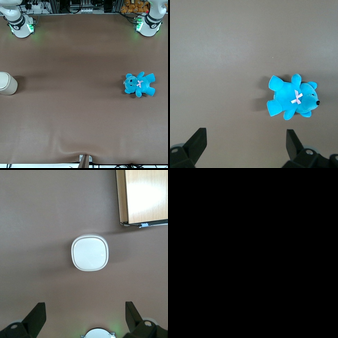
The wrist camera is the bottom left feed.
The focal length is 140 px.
How far to go forward till I'm level with the lid located at (x=89, y=252)? In centimeters, please. Use a full sentence. -> The approach-axis offset between the TCP and the lid located at (x=89, y=252) is 32.9 cm.
camera image wise should i go up or down to be aiming at the lid located at (x=89, y=252)
Use a full sentence. -> To face the lid located at (x=89, y=252) head-on, the arm should shift in its camera frame up.
